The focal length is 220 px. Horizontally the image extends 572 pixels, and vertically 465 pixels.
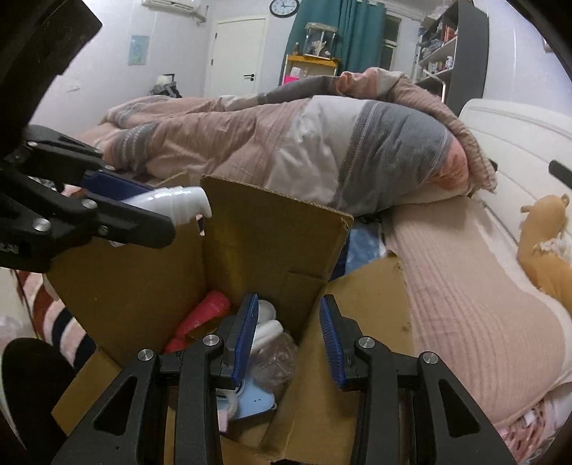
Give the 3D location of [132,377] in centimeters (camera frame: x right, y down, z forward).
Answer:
(-5.3, 4.6, 5.1)

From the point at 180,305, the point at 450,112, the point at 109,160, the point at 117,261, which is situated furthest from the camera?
the point at 109,160

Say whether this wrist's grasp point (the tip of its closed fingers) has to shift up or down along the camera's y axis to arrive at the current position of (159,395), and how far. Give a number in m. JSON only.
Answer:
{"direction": "down", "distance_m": 0.017}

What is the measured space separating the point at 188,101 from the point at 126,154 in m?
0.288

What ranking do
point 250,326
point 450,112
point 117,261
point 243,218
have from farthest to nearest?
point 450,112
point 243,218
point 117,261
point 250,326

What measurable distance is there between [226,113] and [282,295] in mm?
442

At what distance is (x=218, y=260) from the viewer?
22.6 centimetres

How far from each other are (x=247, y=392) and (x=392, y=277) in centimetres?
15.8

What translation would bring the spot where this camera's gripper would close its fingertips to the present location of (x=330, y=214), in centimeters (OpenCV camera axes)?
(3.1, -5.8, 2.7)

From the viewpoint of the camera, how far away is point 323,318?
10.7cm

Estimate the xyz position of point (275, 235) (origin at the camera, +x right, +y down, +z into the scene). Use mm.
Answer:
(-9, -7, 184)

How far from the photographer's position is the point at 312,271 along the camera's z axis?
0.192 meters

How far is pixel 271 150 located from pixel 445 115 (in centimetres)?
44.9

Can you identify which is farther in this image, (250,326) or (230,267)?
(230,267)

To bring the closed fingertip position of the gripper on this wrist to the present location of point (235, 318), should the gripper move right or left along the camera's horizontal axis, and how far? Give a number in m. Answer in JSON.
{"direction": "left", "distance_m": 0.024}

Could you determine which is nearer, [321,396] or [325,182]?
[321,396]

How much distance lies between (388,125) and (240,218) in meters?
0.362

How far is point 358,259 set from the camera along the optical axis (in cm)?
39.6

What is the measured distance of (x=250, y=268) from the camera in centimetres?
21.6

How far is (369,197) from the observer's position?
42.7cm

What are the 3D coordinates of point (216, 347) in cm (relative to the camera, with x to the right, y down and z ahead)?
(-2.6, 3.9, 7.4)

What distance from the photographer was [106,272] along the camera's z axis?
0.110 metres

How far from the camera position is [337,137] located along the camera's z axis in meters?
0.389

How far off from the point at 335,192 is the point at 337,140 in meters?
0.109

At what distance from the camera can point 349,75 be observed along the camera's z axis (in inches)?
16.27

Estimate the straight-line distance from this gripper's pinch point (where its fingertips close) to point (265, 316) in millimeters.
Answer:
104

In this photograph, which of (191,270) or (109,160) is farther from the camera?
(109,160)
